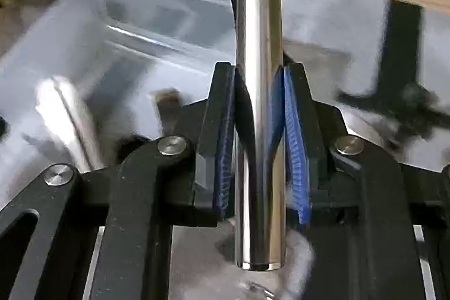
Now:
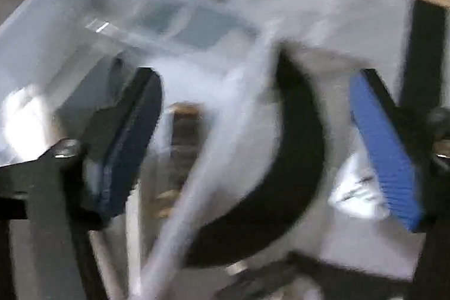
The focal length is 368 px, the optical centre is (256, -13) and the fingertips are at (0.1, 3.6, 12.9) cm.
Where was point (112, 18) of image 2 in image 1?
[128, 23]
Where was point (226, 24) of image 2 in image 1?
[226, 26]
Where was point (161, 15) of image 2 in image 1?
[170, 20]
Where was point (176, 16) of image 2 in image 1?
[183, 20]
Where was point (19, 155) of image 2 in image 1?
[49, 133]
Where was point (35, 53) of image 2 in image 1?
[63, 51]
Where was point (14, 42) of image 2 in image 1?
[43, 43]
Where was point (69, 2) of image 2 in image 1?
[92, 9]
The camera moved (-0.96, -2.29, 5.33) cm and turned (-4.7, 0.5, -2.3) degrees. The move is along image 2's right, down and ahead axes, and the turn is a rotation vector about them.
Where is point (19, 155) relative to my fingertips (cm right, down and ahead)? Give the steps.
Match in image 1: (49, 133)
Lens distortion: too large to triangulate
Depth ≈ 17.3 cm
Right of the camera ≈ -14.5 cm
Down from the camera ≈ 10.3 cm
From the fingertips = (right, down, depth) - fingertips = (-14.5, 10.3, 17.3) - (0.1, 3.6, 12.9) = (-14.6, 6.7, 4.4) cm
Between the fingers? no
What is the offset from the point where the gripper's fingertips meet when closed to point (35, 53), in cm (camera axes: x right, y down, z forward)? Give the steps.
Match in image 1: (63, 51)
Lens distortion: too large to triangulate
Depth ≈ 22.6 cm
Right of the camera ≈ -15.7 cm
Down from the camera ≈ 4.7 cm
From the fingertips = (right, down, depth) - fingertips = (-15.7, 4.7, 22.6) - (0.1, 3.6, 12.9) = (-15.8, 1.1, 9.7) cm
Between the fingers? no
